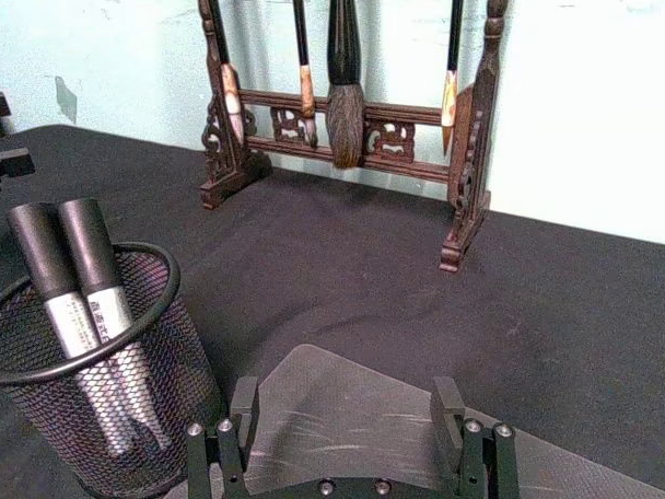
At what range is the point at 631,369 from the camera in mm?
244

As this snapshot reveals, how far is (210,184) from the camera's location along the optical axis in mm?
437

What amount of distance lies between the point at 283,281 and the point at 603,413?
219 mm

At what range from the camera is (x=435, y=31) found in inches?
13.52

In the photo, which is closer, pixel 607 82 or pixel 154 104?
pixel 607 82

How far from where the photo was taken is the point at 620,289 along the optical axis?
0.297 meters

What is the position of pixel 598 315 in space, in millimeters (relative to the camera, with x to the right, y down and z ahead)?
(172, 43, 278)

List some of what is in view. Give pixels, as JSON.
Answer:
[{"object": "clear sheet", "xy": [338, 412]}]

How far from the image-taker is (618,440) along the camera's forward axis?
211 mm

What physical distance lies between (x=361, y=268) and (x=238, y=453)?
0.219 m

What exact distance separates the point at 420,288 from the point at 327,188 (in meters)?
0.183

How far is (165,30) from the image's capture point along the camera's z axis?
0.504 metres

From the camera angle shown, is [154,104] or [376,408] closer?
[376,408]

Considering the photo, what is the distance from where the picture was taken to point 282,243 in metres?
0.379

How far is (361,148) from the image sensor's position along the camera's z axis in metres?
0.354

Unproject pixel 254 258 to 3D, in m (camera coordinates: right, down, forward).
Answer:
(-0.066, 0.008, 0.364)

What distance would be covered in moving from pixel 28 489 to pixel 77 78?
2.088 feet

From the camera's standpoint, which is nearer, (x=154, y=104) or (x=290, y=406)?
(x=290, y=406)
